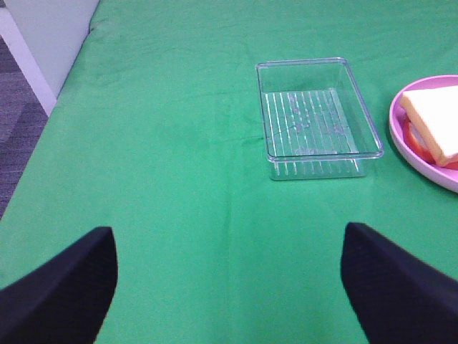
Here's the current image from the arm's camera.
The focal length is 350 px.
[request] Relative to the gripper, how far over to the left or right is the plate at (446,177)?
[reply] right by 25.1 centimeters
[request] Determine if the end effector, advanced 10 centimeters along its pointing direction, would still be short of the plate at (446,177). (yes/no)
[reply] yes
